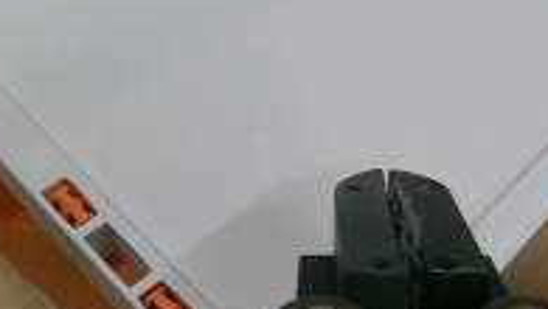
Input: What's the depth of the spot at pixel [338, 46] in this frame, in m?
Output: About 0.136m
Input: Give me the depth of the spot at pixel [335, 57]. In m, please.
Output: About 0.134m
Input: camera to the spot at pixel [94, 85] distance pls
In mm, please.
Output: About 124mm
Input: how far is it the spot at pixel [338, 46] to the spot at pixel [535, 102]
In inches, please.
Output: About 1.8in
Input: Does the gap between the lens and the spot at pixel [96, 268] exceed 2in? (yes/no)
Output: Yes
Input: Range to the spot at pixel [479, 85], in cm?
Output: About 13.3cm
